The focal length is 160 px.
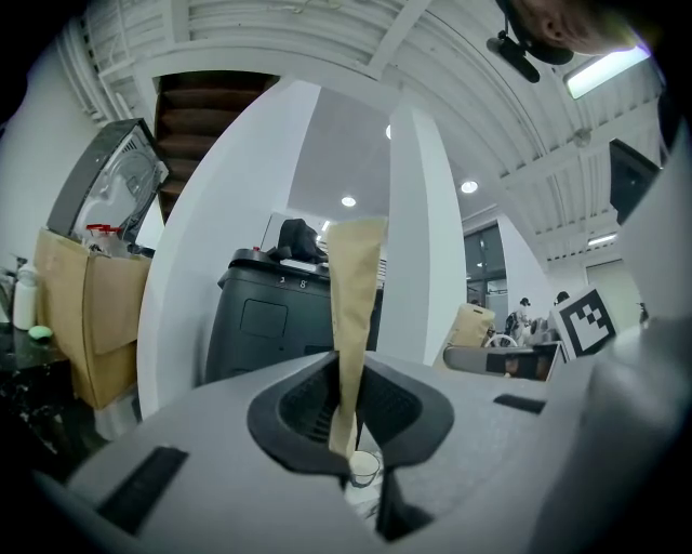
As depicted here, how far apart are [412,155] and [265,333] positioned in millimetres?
964

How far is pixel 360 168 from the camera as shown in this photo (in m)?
4.172

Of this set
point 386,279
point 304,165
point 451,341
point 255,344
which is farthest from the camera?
point 304,165

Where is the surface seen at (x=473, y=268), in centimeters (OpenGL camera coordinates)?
(464.2, 22.2, -504.5)

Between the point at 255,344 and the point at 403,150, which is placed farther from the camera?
the point at 403,150

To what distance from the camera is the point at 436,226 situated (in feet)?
1.608

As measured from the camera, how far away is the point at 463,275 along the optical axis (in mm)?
502

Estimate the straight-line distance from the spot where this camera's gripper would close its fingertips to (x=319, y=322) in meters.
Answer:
0.540

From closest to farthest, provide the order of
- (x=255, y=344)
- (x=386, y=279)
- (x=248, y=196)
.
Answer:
(x=255, y=344) < (x=386, y=279) < (x=248, y=196)

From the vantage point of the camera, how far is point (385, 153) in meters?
3.626

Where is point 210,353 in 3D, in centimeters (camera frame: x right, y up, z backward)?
(-50.2, -29.2, -47.2)

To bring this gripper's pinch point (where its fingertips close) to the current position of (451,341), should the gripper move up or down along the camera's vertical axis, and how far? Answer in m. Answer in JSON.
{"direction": "down", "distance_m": 0.031}

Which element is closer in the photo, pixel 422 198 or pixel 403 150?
pixel 422 198

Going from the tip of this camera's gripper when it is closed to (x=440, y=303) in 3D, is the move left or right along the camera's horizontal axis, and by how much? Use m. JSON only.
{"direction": "right", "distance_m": 0.272}

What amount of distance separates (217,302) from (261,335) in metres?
0.521

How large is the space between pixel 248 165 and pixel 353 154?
411.7 cm

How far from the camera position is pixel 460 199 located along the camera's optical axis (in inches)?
176.89

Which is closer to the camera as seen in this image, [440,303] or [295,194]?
[440,303]

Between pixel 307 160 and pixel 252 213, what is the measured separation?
4069mm

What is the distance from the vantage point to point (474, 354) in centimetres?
13.8

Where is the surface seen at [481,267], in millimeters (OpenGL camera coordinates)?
(4778, 252, -4741)

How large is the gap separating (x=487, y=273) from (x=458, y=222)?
588.6cm

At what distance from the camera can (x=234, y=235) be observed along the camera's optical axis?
2.780 ft

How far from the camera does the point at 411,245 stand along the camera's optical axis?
1.787ft

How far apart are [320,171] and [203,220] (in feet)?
15.867

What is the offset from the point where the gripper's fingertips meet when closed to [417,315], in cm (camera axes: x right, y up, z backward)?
(20.6, -6.5, -33.8)

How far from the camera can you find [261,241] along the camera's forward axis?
1.687 meters
